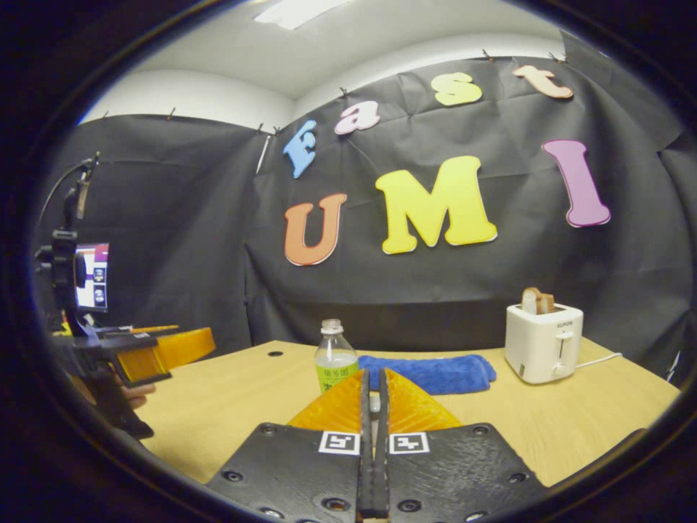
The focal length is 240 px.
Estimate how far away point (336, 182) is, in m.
0.845
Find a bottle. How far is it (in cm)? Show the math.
Position in the image: (335, 359)
Endpoints: (315, 358), (354, 349)
Apparent span = sqrt((354 - 315)^2 + (358 - 349)^2) = 40 px
Actual span ≈ 5.6 cm
Distance from the camera = focal length * actual span / apparent span = 240 * 5.6 / 40 = 33.6 cm
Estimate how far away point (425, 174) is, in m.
0.671
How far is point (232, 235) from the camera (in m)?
1.004
